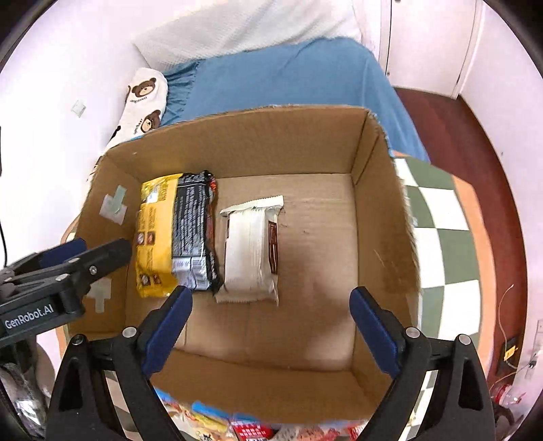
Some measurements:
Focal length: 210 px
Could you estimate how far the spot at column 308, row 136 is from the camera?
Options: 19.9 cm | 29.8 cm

19.9 cm

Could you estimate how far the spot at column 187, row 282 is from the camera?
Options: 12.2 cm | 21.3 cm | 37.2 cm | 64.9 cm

21.3 cm

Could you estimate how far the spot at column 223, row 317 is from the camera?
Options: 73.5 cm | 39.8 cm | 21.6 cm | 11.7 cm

21.6 cm

